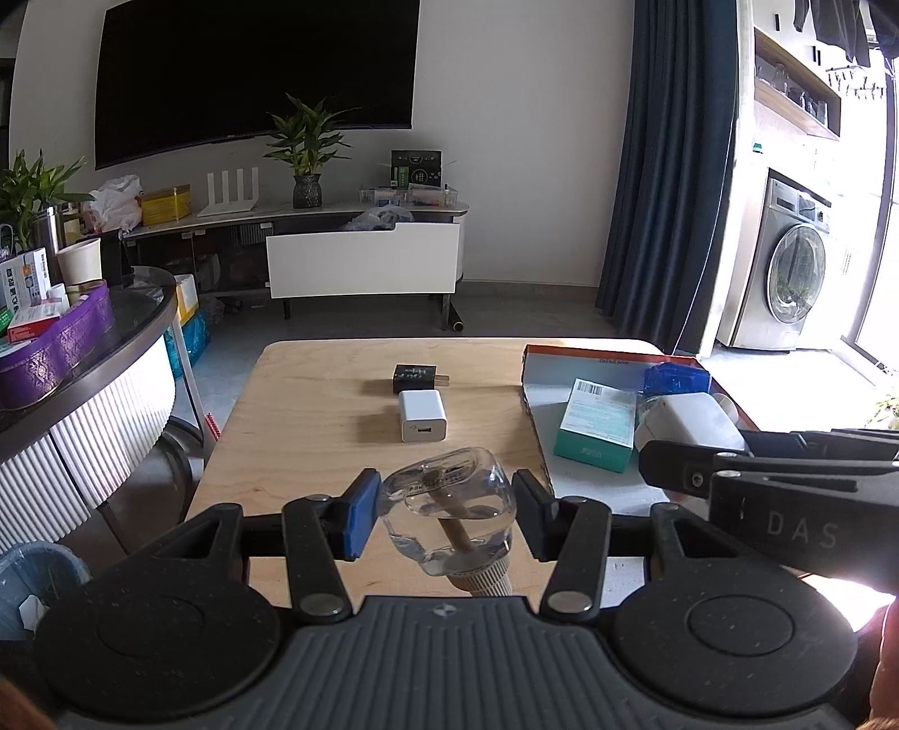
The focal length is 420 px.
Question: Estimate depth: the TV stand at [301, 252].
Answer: 116.8 cm

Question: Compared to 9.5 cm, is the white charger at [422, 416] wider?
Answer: no

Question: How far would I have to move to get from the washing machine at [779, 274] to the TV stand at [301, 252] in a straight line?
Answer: 191.8 cm

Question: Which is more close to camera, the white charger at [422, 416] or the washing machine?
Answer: the white charger

